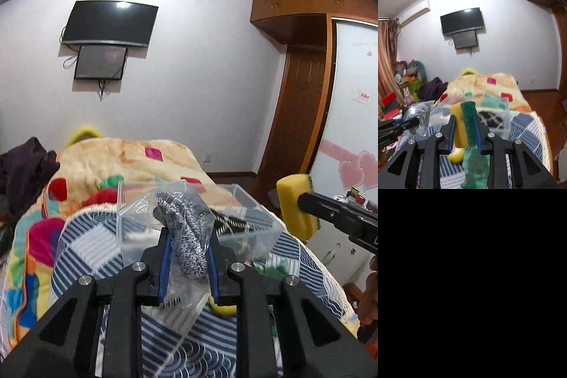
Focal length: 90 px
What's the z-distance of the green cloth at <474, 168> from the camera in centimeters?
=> 13.7 centimetres
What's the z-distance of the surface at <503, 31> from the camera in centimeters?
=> 119.2 centimetres
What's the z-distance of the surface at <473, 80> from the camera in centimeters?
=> 84.3 centimetres
